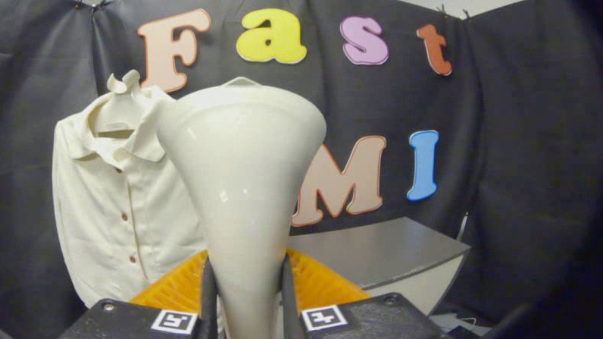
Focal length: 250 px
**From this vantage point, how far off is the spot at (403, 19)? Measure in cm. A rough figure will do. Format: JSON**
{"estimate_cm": 82}

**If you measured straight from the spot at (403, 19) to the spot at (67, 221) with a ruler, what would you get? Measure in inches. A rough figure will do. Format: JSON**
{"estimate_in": 54}

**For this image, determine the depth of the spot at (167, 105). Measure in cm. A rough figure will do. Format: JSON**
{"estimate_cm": 37}

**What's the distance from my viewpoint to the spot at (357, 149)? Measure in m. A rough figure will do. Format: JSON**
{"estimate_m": 0.82}

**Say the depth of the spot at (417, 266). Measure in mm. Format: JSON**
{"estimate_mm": 449}

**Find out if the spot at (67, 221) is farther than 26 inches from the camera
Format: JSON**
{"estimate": false}

